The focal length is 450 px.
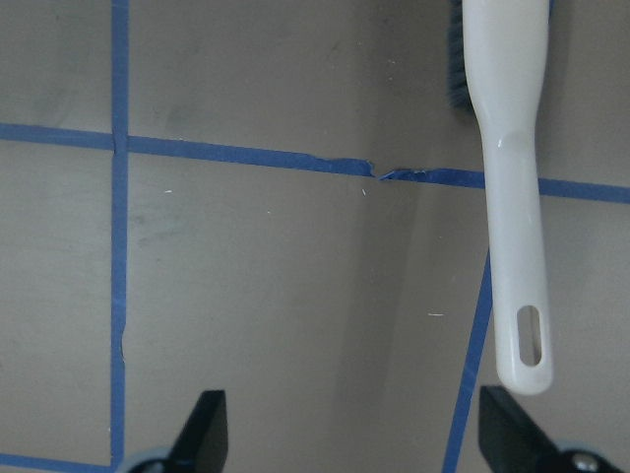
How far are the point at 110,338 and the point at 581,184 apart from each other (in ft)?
1.049

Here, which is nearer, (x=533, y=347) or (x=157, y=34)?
(x=533, y=347)

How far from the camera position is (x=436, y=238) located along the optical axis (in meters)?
0.287

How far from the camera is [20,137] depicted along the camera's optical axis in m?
0.278

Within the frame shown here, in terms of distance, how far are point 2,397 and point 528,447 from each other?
35.6 centimetres

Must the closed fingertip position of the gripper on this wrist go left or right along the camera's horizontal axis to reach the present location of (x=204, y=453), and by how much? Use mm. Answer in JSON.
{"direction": "left", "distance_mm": 40}

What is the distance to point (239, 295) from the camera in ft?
0.984

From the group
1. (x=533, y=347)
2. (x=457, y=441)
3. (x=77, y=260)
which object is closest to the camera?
(x=533, y=347)

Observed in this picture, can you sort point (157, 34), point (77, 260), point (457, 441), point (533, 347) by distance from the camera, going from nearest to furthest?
point (533, 347) < point (157, 34) < point (77, 260) < point (457, 441)

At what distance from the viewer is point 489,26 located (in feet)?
0.683

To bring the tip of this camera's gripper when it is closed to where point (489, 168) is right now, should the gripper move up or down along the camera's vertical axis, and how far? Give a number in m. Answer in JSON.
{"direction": "up", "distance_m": 0.091}

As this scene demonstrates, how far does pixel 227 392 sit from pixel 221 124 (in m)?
0.182

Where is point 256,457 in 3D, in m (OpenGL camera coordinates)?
(-0.047, -0.163, -0.330)

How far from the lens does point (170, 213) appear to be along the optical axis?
0.288 m

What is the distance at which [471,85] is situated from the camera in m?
0.219

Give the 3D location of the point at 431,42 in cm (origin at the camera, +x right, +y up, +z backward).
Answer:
(6.3, 10.9, -25.9)

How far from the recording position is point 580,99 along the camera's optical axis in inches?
10.38

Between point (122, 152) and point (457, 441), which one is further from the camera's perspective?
point (457, 441)

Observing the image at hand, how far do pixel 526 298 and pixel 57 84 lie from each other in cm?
28.4

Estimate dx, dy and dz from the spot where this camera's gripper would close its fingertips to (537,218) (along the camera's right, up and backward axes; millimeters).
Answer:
(90, 67, -51)

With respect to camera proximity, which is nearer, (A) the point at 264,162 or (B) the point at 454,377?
(A) the point at 264,162

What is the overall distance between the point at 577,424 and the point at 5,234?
16.02 inches

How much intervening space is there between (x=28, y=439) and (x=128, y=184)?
21.0 centimetres

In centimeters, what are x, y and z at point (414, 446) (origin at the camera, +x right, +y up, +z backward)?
(6.7, -15.2, -32.4)

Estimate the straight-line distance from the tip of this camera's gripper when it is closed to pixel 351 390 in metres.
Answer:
0.163

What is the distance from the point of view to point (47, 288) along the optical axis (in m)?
0.302

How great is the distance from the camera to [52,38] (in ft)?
0.866
